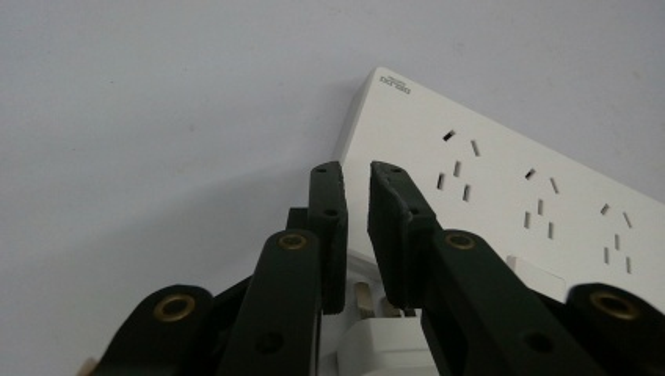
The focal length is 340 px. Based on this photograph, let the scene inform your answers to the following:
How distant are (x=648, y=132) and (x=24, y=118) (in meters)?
0.354

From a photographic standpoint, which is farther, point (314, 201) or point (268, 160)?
point (268, 160)

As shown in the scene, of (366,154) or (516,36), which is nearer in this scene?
(366,154)

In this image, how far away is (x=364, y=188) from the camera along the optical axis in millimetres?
123

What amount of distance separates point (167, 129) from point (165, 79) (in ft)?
0.081

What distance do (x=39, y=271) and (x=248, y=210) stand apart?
2.87 inches

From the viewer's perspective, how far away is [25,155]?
0.125 m

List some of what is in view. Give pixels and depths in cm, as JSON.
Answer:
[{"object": "plug", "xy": [377, 329], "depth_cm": 11.0}]

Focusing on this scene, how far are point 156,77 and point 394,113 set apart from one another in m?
0.106

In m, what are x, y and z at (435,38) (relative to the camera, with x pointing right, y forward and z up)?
(0.062, 0.205, 0.091)

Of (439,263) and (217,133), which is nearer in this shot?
(439,263)

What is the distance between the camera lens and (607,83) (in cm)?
24.0

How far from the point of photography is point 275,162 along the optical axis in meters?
0.152

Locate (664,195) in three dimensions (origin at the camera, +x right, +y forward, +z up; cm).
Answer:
(21.5, 22.0, -0.4)

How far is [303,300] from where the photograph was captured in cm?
5.8

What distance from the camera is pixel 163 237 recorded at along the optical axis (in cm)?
13.0

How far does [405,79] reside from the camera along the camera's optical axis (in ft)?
0.511

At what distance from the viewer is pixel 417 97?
154mm
